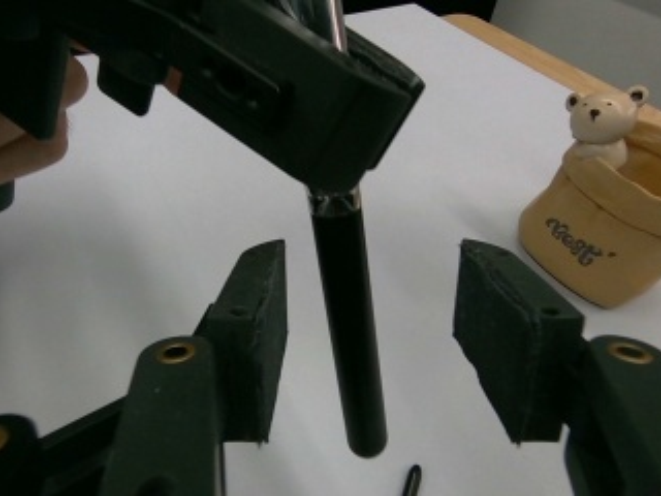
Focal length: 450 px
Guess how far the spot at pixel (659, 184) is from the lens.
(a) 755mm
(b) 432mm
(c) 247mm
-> c
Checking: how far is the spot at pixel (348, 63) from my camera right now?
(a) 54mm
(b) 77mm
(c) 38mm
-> b
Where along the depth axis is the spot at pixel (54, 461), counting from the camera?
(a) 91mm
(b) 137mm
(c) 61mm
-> c
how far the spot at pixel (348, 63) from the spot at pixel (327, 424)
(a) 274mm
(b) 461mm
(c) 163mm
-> c
